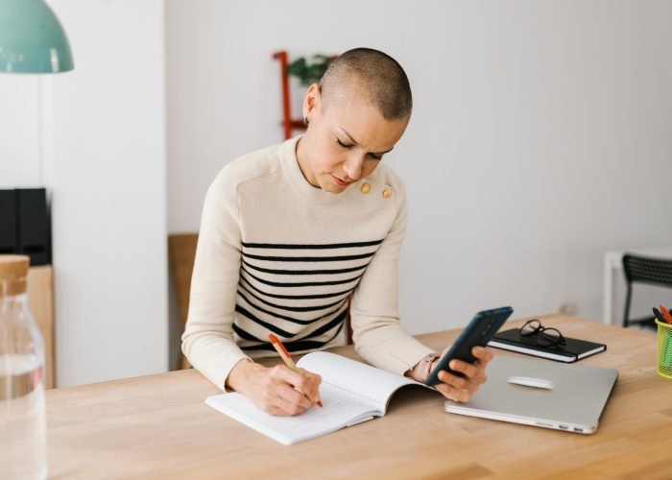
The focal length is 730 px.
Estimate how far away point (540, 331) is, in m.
1.735
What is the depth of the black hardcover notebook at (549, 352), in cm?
165.9
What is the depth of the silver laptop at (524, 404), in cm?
131.9
